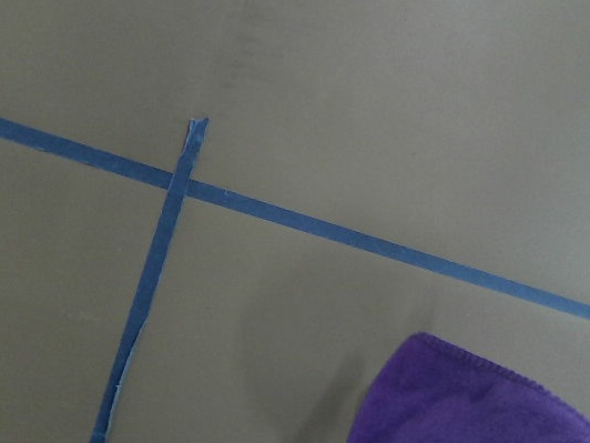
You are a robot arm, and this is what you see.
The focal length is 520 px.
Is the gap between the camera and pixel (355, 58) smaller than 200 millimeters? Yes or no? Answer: No
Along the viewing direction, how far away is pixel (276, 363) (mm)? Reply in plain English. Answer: Estimated at 296 millimeters.
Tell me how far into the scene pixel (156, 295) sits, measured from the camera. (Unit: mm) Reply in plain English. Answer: That's 283 millimeters.
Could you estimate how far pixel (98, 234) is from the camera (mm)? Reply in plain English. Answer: 278 millimeters from the camera.
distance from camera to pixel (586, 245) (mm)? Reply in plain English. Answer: Roughly 362 millimeters from the viewpoint.
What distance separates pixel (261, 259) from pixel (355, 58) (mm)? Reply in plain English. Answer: Looks like 141 millimeters.
